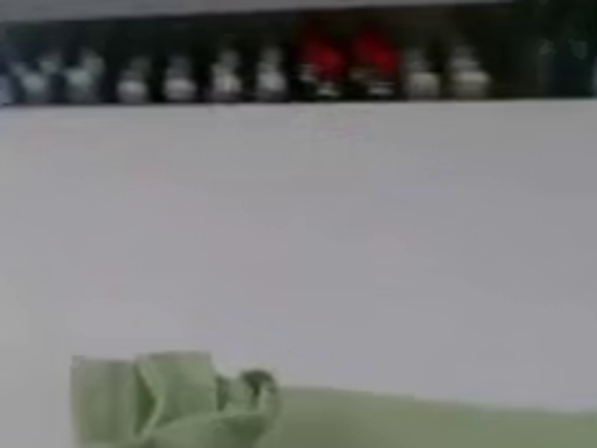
the point at (335, 261) or the point at (541, 415) in front = The point at (541, 415).
the point at (441, 390) depth = 34 cm.
the point at (454, 42) depth = 148 cm.
the point at (299, 392) camera depth = 33 cm.
